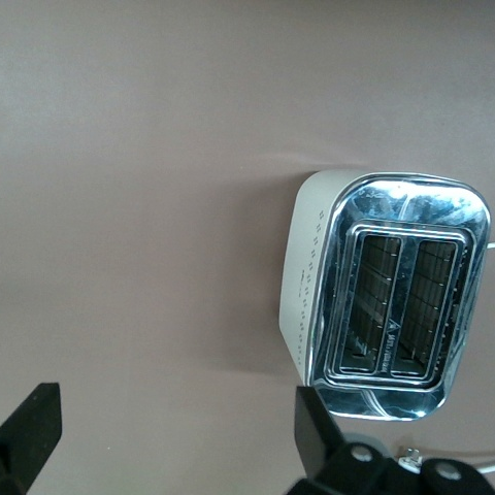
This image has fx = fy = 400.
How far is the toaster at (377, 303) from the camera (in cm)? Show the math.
Real size: about 24.2 cm
Edges: (360, 417), (398, 173)
Size in pixels = sqrt((398 - 360)^2 + (417 - 173)^2) = 247 px
Distance from the camera = focal length * real size / size in pixels = 400 * 24.2 / 247 = 39.2 cm
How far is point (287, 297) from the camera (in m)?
0.51
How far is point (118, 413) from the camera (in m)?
0.59
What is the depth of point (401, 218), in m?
0.36
